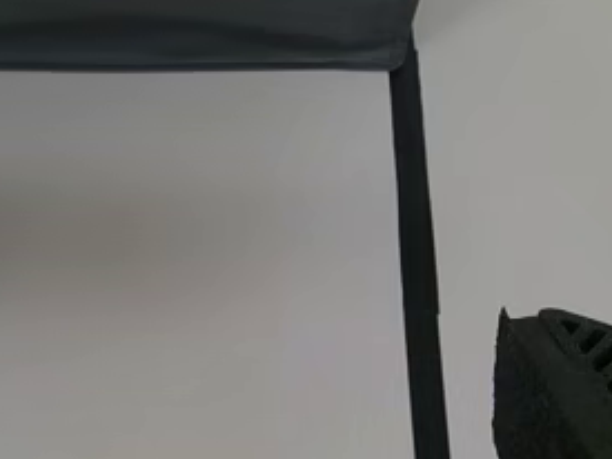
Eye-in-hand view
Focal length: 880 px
Distance (pixel (397, 88), pixel (259, 275)) (centimeters): 15.3
Distance (pixel (479, 206), pixel (10, 235)) (centimeters): 26.5
Distance (pixel (7, 313), pixel (368, 232)) (centimeters): 20.1
